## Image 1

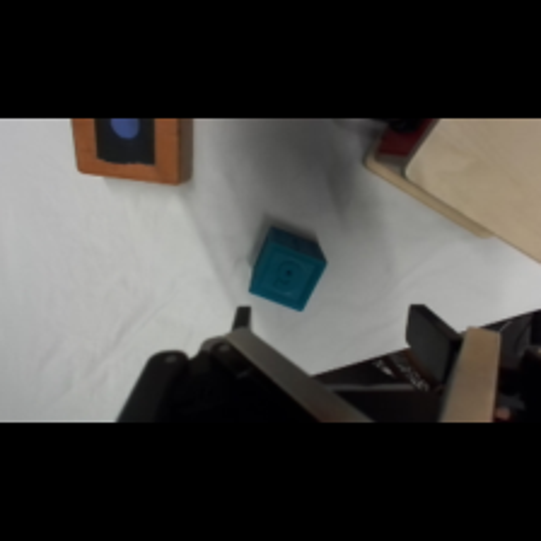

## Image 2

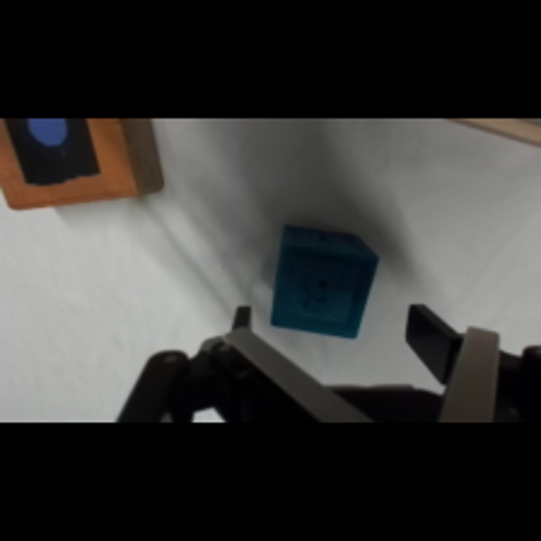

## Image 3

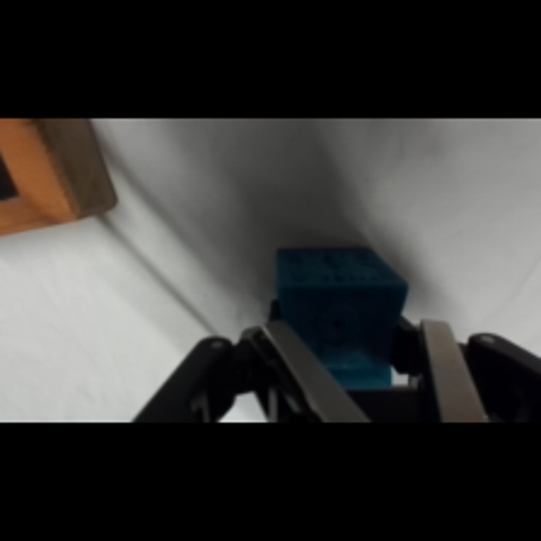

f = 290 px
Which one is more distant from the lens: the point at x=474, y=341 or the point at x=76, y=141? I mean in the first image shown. the point at x=76, y=141
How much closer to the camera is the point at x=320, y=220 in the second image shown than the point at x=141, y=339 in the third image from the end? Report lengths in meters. 0.145 m
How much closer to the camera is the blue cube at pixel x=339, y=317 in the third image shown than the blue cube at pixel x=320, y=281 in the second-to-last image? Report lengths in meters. 0.052 m
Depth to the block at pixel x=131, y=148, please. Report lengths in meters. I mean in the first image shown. 0.239 m
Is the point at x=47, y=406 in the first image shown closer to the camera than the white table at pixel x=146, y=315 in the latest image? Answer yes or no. no
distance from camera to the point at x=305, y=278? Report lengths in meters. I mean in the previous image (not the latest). 0.176 m
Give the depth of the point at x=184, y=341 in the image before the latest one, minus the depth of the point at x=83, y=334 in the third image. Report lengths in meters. 0.058 m
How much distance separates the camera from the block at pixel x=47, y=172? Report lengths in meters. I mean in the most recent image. 0.120 m
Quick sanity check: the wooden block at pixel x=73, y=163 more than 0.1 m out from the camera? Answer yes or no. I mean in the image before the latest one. yes
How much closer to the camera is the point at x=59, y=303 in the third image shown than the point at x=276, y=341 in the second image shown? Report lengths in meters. 0.062 m
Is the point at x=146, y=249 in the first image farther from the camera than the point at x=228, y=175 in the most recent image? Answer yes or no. yes
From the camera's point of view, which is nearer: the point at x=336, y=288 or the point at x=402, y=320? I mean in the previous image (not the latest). the point at x=336, y=288
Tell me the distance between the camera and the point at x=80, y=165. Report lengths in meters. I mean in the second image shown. 0.170 m
